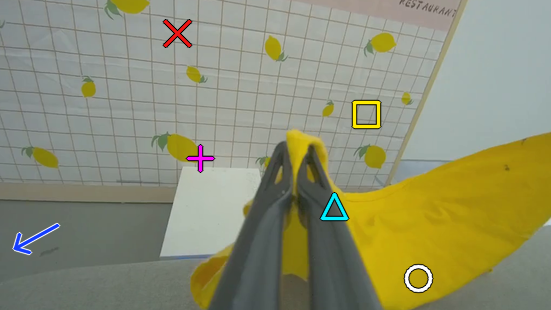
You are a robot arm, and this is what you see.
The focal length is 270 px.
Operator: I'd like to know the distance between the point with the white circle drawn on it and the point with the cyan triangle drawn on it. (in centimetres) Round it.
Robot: 26 cm.
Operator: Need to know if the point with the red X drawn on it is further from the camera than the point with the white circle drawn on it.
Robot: Yes.
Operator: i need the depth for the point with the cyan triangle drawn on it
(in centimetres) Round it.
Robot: 8 cm.
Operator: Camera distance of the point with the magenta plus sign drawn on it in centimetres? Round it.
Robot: 76 cm.
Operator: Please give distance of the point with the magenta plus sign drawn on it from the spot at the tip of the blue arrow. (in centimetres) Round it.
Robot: 48 cm.
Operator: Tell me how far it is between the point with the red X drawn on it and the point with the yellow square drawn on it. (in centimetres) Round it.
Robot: 54 cm.
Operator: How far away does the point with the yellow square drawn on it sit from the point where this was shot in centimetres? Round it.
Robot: 76 cm.
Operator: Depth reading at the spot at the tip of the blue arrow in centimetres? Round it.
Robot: 64 cm.
